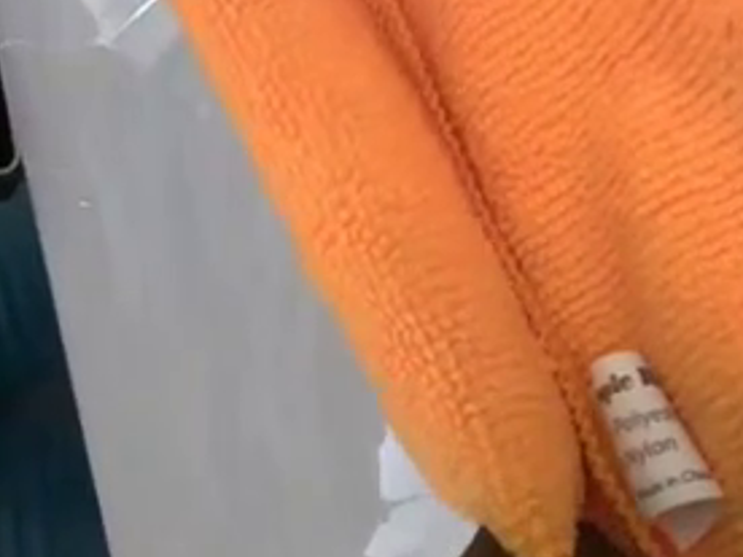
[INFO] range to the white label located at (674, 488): 10 cm
